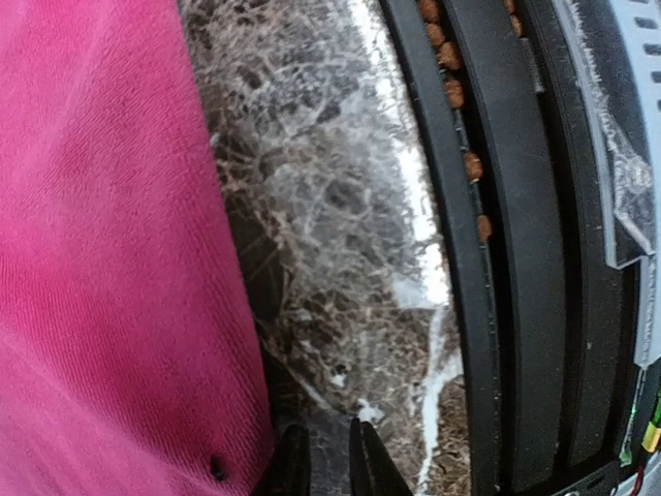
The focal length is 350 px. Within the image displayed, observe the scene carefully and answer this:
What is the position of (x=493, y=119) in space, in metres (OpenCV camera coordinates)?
(0.047, -0.036, 0.085)

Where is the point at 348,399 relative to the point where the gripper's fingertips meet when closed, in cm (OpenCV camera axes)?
(0.6, -0.9, 0.7)

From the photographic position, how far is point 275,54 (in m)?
0.081

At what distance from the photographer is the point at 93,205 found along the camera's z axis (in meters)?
0.081

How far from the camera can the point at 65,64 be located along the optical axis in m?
0.074

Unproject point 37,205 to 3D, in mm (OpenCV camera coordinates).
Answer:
(-82, -13, 79)

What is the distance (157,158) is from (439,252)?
77 millimetres

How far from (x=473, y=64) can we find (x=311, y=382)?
0.102 metres

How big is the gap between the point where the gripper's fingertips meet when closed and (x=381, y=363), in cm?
2.6

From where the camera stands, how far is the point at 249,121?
0.084m

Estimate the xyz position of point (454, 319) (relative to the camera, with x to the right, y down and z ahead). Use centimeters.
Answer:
(3.8, 2.0, 9.6)

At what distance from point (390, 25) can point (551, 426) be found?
148 millimetres

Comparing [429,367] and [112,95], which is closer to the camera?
[112,95]

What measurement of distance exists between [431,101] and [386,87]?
0.49 inches

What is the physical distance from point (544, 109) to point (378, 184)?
0.058 metres

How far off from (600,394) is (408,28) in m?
0.150

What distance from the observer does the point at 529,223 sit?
0.091 m

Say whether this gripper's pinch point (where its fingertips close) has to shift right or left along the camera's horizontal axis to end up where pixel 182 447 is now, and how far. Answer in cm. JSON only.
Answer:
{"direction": "left", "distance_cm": 4.5}

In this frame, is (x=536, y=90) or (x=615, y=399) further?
(x=615, y=399)

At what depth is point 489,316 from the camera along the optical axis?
0.316 ft

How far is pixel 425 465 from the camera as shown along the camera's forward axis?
0.349 ft

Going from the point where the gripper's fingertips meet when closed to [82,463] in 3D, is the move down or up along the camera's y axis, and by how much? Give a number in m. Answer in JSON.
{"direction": "down", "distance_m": 0.031}

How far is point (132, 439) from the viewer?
0.088 meters

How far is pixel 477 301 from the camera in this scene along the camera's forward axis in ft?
0.311

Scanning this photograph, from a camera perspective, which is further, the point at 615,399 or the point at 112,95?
the point at 615,399
